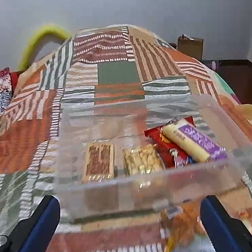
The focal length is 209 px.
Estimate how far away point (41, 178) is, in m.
0.306
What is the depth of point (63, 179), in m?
0.223
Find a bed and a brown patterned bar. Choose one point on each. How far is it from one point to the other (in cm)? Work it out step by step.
Bed: at (120, 83), depth ≈ 51.6 cm
Brown patterned bar: at (98, 161), depth ≈ 25.5 cm
Difference in the image plane ≈ 17.5 cm
Depth difference = 51.6 - 25.5 = 26.1 cm
Total distance = sqrt(difference in the image plane^2 + depth difference^2) = sqrt(17.5^2 + 26.1^2) = 31.4 cm
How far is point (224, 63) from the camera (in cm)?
202.0
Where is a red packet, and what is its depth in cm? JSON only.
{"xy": [166, 147], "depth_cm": 31.3}
